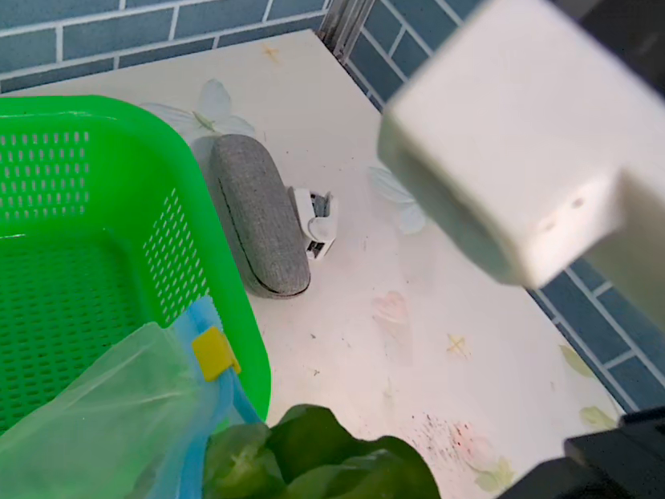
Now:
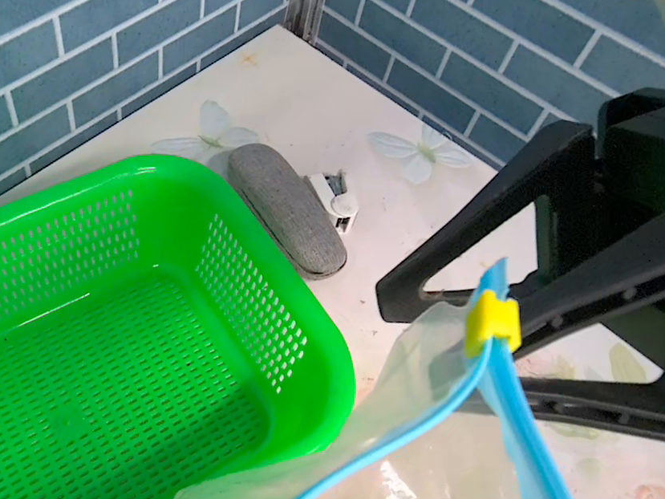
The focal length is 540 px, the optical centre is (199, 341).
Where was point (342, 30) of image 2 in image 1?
[374, 57]
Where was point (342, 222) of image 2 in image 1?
[316, 247]
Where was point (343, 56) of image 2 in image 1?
[369, 84]
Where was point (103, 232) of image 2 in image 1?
[46, 170]
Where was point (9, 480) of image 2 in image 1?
out of view
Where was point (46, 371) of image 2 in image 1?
out of view
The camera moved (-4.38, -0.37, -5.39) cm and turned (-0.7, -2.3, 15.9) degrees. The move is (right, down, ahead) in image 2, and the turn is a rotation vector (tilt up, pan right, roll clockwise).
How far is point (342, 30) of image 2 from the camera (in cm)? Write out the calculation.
In image 1: (374, 57)
Lens distortion: small, but non-square pixels can throw off triangulation
Depth: about 69.8 cm
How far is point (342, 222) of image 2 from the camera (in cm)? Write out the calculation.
In image 1: (316, 247)
Lens distortion: small, but non-square pixels can throw off triangulation
Depth: about 52.6 cm
